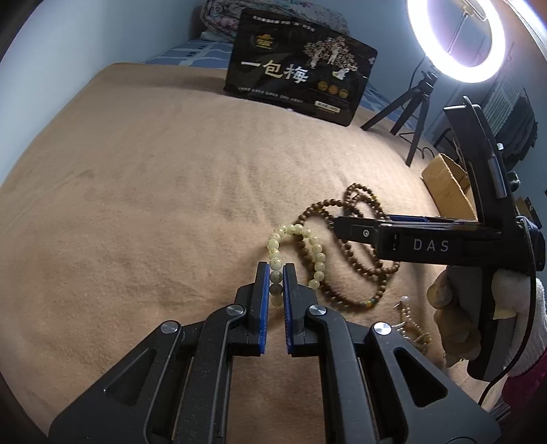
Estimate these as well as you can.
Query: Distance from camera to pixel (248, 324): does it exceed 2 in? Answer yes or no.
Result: Yes.
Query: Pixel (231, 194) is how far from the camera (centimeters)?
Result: 17.9 cm.
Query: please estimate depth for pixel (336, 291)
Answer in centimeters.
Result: 15.1 cm.
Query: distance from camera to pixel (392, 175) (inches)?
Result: 11.6 in.
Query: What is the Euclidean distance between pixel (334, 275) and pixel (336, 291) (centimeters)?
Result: 1.3 cm.
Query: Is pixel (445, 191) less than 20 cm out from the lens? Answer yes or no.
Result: No.
